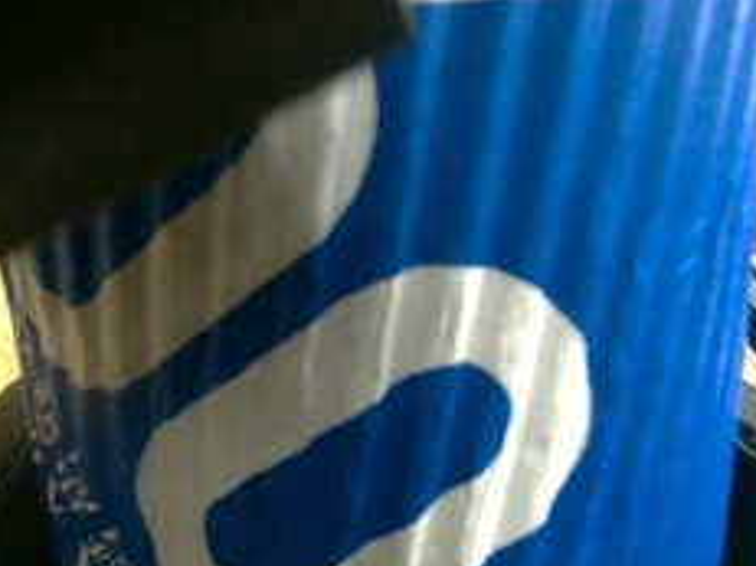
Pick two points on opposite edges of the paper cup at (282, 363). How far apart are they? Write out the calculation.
True span ≈ 5.5 cm
Edges: (24, 363), (738, 363)
Apparent span = 738 - 24 = 714 px
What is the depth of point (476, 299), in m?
0.044
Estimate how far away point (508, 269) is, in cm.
4.4
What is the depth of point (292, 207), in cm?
4.2
